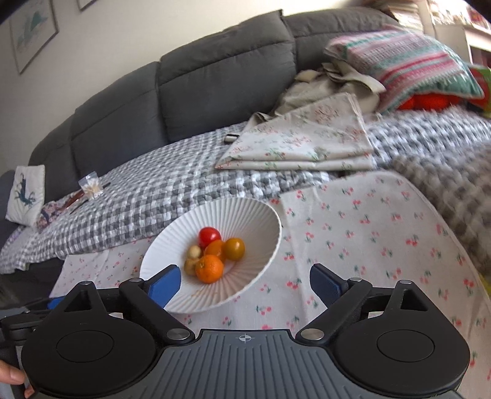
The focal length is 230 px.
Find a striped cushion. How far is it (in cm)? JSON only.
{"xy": [408, 61], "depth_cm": 35.4}
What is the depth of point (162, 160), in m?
0.716
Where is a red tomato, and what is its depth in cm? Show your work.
Location: (208, 234)
Edges: (198, 241), (217, 230)
Size in pixels = sqrt((217 - 198)^2 + (241 - 230)^2) = 22 px
Real size: about 3.5 cm
Depth = focal length * real size / size in pixels = 230 * 3.5 / 22 = 36.6 cm
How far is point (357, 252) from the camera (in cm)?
26.0
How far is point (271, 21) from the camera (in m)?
0.691
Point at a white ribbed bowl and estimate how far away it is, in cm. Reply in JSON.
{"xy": [248, 219], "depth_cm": 35.5}
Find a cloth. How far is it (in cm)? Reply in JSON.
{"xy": [370, 226], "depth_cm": 27.6}
